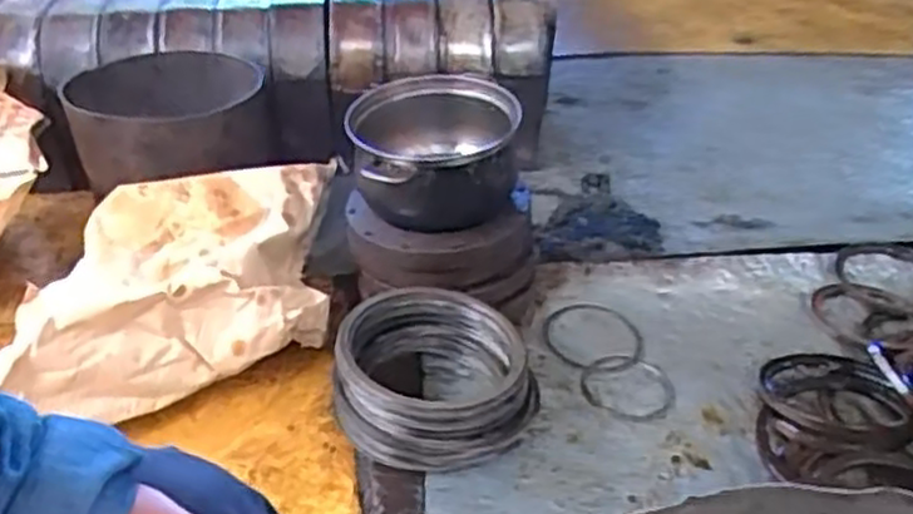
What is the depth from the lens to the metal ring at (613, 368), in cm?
106.6
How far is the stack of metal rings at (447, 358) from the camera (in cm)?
98.3
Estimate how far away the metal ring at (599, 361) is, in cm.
113.0
